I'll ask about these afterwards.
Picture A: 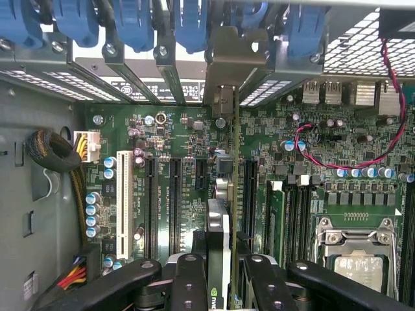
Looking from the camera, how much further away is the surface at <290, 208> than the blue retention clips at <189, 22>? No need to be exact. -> Roughly 13 cm.
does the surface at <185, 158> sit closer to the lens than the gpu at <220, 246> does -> No.
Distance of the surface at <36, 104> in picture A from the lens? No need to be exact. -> Roughly 15 cm.
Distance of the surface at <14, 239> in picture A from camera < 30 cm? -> Yes.
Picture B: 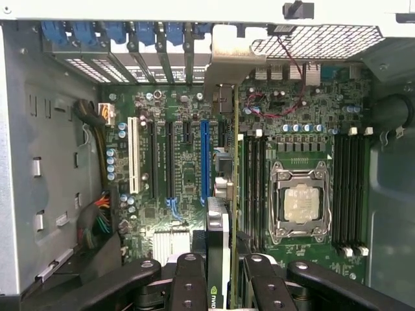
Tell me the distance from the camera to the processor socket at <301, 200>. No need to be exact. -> Roughly 31 cm.
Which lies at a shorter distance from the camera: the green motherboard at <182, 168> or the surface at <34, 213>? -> The surface at <34, 213>.
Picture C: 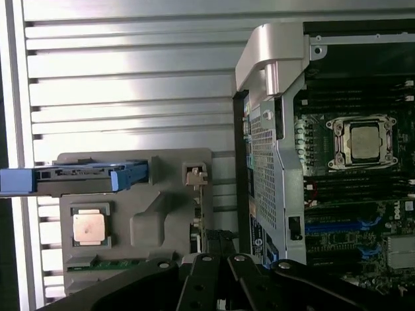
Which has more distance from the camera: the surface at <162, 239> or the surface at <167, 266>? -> The surface at <162, 239>.
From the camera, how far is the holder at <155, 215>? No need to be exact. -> Roughly 23 cm.
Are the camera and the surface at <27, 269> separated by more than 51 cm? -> No.
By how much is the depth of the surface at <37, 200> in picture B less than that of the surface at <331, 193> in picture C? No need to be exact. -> 19 cm.
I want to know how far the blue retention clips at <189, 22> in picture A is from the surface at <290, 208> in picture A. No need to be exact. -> Roughly 17 cm.
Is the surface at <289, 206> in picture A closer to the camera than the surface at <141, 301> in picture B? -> No.
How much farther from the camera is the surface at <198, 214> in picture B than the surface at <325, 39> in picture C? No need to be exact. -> 10 cm.
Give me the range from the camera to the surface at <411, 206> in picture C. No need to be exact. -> Roughly 37 cm.
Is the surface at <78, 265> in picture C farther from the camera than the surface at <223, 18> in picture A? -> Yes.
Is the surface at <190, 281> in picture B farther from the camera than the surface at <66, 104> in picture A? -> No.
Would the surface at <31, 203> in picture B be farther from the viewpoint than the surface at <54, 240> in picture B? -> No.
